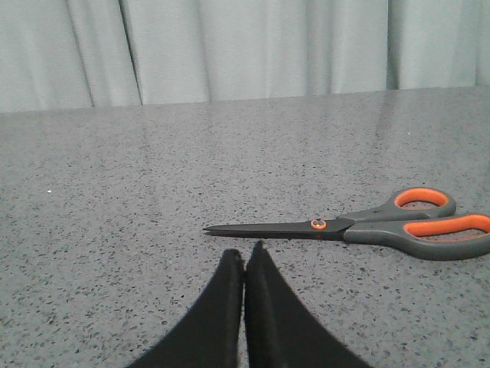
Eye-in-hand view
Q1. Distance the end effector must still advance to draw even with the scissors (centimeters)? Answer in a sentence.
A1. Measured along the approach axis, the fingertips are short of the scissors by 13 centimeters.

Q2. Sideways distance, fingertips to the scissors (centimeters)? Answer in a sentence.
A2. The sideways correction needed to align the end effector with the scissors is 10 centimeters right.

